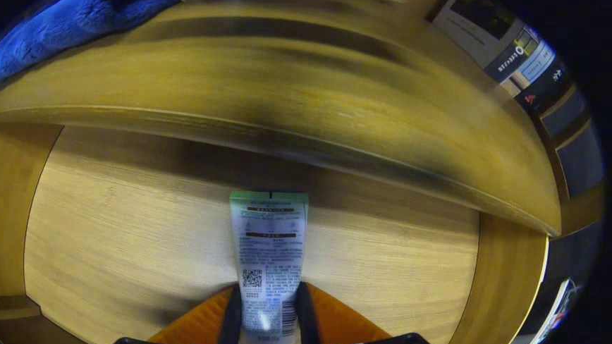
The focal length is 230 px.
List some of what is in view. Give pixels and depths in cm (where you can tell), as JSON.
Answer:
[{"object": "blue cloth", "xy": [93, 8]}, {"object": "drawer", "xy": [108, 232], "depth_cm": 12.4}, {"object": "tube", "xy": [268, 254], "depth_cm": 12.4}, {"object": "desk", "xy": [263, 106]}]

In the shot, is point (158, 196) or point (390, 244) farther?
point (390, 244)

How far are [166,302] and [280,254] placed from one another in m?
0.104

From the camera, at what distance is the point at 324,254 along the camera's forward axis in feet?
0.520

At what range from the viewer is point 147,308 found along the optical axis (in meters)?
0.116

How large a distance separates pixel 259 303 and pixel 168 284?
0.073m

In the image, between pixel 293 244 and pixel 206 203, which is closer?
pixel 293 244

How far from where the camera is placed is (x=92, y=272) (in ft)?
0.358

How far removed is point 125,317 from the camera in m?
0.107

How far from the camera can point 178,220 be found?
142 mm

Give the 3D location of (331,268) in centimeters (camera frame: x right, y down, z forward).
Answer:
(2.1, 8.1, 15.7)

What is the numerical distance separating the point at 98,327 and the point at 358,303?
24.4 cm

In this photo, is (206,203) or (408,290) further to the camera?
(408,290)

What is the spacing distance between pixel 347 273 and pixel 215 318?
10.7 centimetres

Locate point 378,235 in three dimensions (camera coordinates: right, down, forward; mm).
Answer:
(60, 57, 174)

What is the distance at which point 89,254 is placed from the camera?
4.45 inches

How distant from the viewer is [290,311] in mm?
122

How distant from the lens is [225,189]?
0.503 feet
